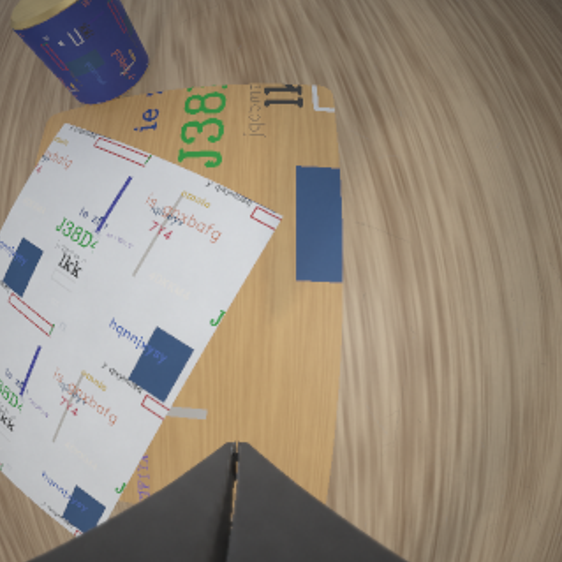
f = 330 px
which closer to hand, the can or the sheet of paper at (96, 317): the sheet of paper
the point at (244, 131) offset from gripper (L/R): right: 3 mm
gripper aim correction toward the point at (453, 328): right: 145 mm, up: 59 mm
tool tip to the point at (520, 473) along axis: 45 mm
